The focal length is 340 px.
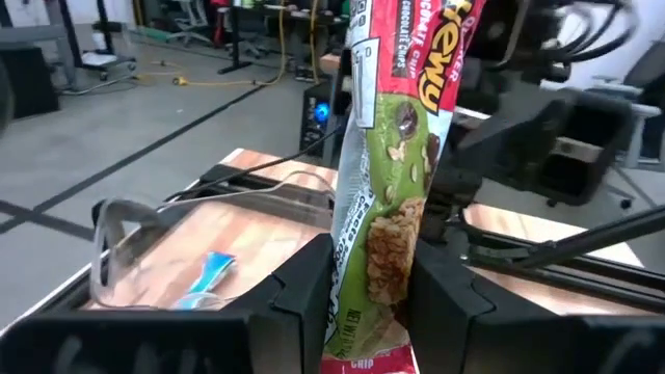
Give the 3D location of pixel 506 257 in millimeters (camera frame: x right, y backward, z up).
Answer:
(242, -470, -94)

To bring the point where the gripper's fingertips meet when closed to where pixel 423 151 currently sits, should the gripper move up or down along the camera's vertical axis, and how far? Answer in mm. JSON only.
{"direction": "up", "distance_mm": 28}

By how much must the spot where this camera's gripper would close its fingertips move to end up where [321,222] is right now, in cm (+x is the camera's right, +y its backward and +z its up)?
(-3.0, -40.8, -3.1)

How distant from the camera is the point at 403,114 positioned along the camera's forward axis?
7.9 centimetres

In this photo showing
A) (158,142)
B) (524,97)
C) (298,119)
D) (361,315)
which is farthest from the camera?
(298,119)

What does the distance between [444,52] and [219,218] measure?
0.48 m

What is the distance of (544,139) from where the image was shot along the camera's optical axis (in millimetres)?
185

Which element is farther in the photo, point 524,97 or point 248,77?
point 248,77

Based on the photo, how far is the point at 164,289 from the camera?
0.39 metres

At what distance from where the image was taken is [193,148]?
2428 mm

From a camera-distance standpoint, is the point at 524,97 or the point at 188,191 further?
the point at 188,191

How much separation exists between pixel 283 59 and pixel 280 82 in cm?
44.2

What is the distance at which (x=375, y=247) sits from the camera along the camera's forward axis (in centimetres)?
8.2

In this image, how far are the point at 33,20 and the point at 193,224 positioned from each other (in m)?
3.56

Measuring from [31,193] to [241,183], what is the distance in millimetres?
1901

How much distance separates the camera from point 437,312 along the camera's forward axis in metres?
0.07

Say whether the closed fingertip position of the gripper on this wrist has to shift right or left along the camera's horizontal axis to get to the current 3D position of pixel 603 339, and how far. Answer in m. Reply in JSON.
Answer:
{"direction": "right", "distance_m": 0.018}

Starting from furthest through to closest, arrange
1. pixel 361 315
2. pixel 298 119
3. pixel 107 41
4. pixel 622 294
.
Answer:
1. pixel 107 41
2. pixel 298 119
3. pixel 622 294
4. pixel 361 315

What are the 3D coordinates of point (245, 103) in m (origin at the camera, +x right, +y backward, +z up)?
(-0.872, -3.296, 0.851)

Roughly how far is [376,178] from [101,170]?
245.7 cm

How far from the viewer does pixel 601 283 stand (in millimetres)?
463

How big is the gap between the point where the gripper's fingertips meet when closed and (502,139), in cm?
10.5

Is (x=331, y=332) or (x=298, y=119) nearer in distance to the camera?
(x=331, y=332)

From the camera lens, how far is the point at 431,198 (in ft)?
1.52

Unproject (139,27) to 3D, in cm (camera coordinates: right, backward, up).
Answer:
(-276.5, -472.3, 230.7)

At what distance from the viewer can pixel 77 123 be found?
101.03 inches

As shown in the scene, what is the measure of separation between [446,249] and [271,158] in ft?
1.29
